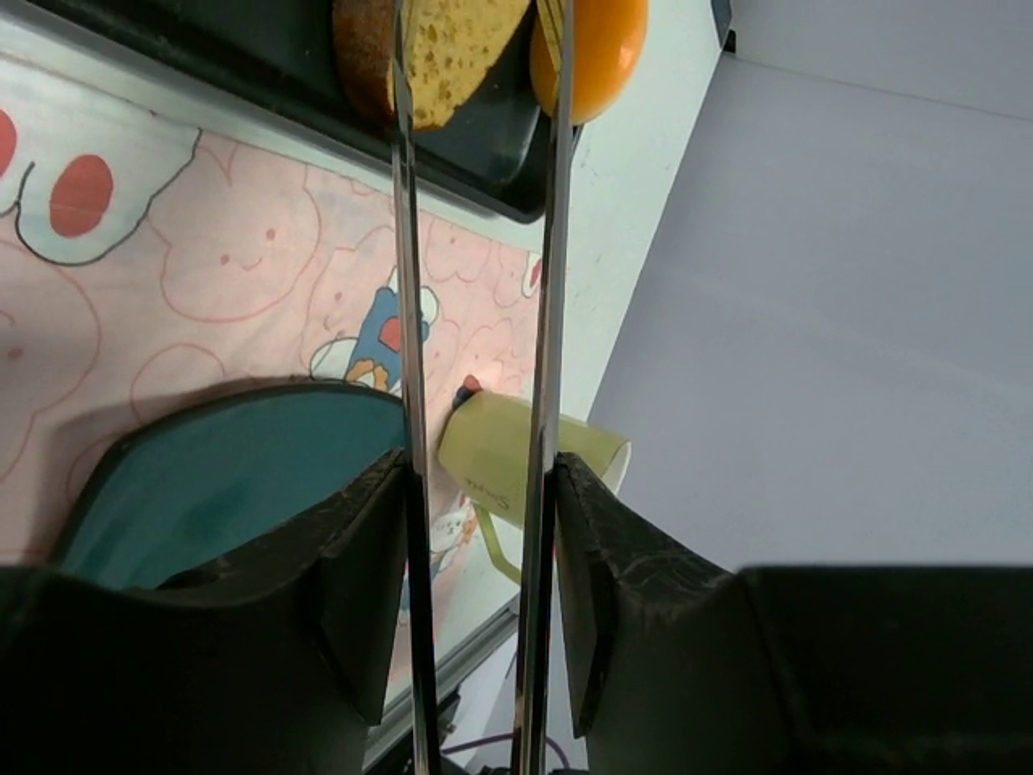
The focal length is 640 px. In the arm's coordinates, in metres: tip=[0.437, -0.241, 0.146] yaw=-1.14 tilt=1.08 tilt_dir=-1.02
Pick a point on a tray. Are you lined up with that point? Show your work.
Tray: pixel (263, 52)
Going straight down, the gripper lands at: (130, 314)
Error right in the picture ≈ 0.073 m
Error up in the picture ≈ 0.056 m
Picture right, in the arm's axes = (cos(yaw), sin(yaw)) = (cos(-1.14), sin(-1.14)) = (0.418, -0.909)
Picture up, in the arm's axes = (-sin(yaw), cos(yaw)) = (0.909, 0.418)
Move = error right * picture right + error up * picture up = 0.073 * (0.418, -0.909) + 0.056 * (0.909, 0.418) = (0.081, -0.043) m
New position = tip + move = (0.437, -0.241) + (0.081, -0.043) = (0.518, -0.284) m
Length of the move = sqrt(0.081^2 + (-0.043)^2) = 0.092 m
Lined up (within 0.02 m)? 0.092 >= 0.02, so no
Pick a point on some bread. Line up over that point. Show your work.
Bread: pixel (460, 36)
Going straight down, the gripper lands at: (130, 314)
Error right in the picture ≈ 0.153 m
Error up in the picture ≈ 0.044 m
Picture right, in the arm's axes = (cos(yaw), sin(yaw)) = (cos(-1.14), sin(-1.14)) = (0.418, -0.909)
Picture up, in the arm's axes = (-sin(yaw), cos(yaw)) = (0.909, 0.418)
Move = error right * picture right + error up * picture up = 0.153 * (0.418, -0.909) + 0.044 * (0.909, 0.418) = (0.104, -0.121) m
New position = tip + move = (0.437, -0.241) + (0.104, -0.121) = (0.541, -0.362) m
Length of the move = sqrt(0.104^2 + (-0.121)^2) = 0.160 m
Lined up to begin with (within 0.02 m)? 0.160 >= 0.02, so no
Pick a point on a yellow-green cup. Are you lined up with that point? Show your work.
Yellow-green cup: pixel (486, 439)
Going straight down, the gripper lands at: (130, 314)
Error right in the picture ≈ 0.149 m
Error up in the picture ≈ -0.187 m
Picture right, in the arm's axes = (cos(yaw), sin(yaw)) = (cos(-1.14), sin(-1.14)) = (0.418, -0.909)
Picture up, in the arm's axes = (-sin(yaw), cos(yaw)) = (0.909, 0.418)
Move = error right * picture right + error up * picture up = 0.149 * (0.418, -0.909) + (-0.187) * (0.909, 0.418) = (-0.108, -0.214) m
New position = tip + move = (0.437, -0.241) + (-0.108, -0.214) = (0.329, -0.455) m
Length of the move = sqrt((-0.108)^2 + (-0.214)^2) = 0.240 m
Lined up (within 0.02 m)? 0.240 >= 0.02, so no
